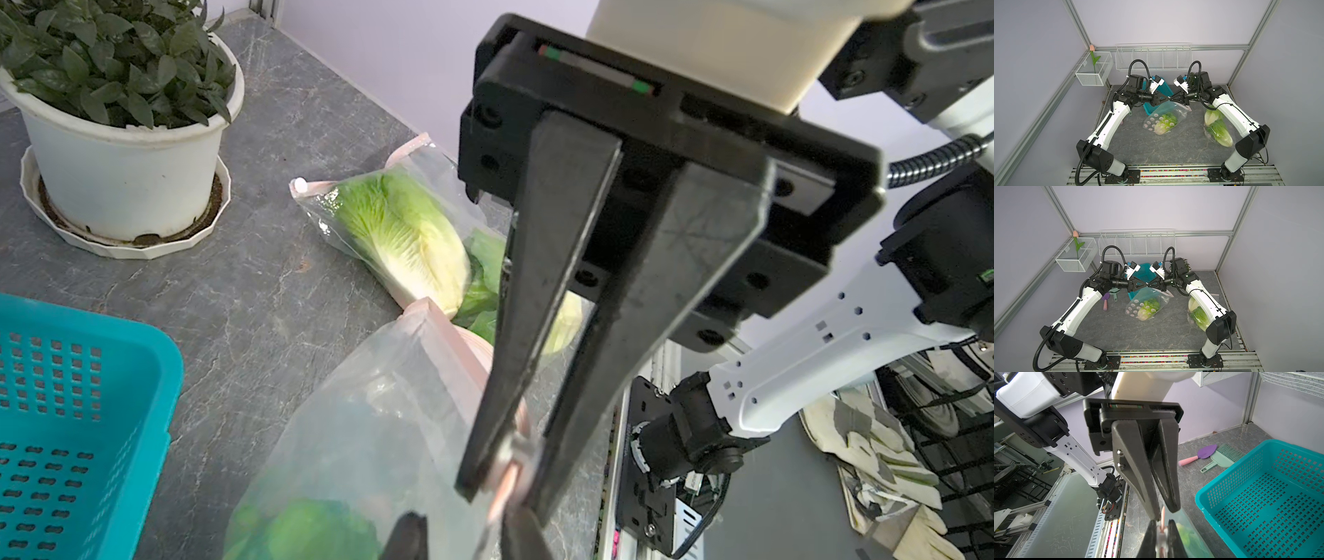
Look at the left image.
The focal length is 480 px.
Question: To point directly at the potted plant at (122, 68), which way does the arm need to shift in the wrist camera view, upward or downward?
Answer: up

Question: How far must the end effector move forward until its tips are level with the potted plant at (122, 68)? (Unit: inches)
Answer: around 12.1 in

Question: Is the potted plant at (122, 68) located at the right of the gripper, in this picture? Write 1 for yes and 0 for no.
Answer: 0

